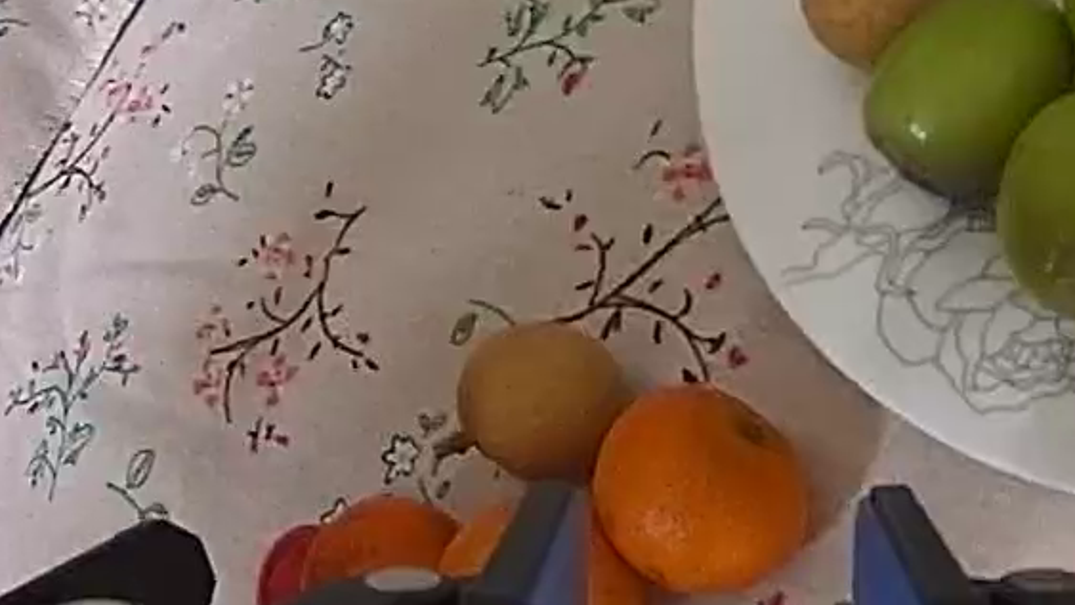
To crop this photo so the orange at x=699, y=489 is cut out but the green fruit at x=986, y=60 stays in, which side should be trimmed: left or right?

left

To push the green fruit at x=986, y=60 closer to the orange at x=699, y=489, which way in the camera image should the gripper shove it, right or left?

left

